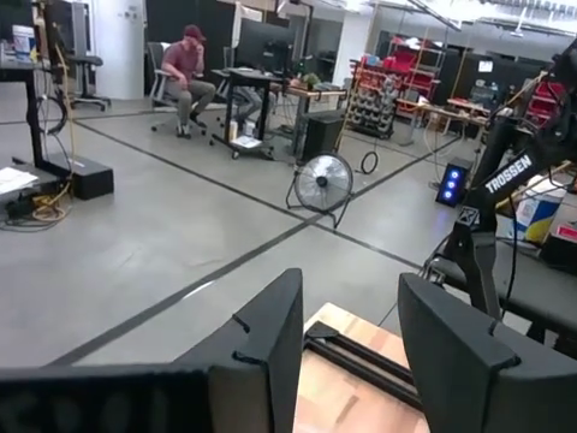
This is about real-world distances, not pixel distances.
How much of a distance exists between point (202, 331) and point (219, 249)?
0.880 m

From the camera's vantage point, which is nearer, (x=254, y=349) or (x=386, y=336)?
(x=254, y=349)

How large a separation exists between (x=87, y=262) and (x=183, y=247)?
2.044 ft

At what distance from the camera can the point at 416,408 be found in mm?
759

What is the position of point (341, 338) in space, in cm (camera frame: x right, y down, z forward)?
(12.7, 28.6, 90.4)

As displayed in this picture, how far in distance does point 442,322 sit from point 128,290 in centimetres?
256.2

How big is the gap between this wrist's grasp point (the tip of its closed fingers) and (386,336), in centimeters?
90.4

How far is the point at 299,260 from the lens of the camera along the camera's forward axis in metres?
3.016

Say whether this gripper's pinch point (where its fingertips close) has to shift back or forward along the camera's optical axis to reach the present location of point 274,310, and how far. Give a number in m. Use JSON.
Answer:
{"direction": "back", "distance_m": 0.030}

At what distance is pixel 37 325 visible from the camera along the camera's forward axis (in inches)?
80.52

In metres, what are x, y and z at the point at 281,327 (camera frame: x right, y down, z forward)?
(-0.001, 0.020, 0.071)

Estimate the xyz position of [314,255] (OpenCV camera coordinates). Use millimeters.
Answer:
(211, 311, 3102)

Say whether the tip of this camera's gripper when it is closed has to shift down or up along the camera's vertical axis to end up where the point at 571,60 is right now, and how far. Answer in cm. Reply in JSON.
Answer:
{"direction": "up", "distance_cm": 23.4}

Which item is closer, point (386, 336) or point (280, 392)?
point (280, 392)

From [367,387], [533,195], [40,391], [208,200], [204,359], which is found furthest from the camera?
[208,200]

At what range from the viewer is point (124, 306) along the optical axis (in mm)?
2263

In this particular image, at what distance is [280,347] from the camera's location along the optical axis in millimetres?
70

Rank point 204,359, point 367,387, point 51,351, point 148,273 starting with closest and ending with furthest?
point 204,359 → point 367,387 → point 51,351 → point 148,273

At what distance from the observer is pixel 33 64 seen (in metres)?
2.670

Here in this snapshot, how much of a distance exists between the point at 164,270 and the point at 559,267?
226.6cm

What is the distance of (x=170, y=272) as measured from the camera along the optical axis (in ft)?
8.620

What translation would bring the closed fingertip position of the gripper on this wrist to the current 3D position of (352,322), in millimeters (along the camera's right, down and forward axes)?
(144, 249, 865)

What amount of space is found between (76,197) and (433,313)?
12.266ft

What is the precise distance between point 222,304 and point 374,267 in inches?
50.23

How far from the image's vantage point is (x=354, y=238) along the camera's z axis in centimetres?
344.9

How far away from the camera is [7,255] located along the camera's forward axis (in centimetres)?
253.7
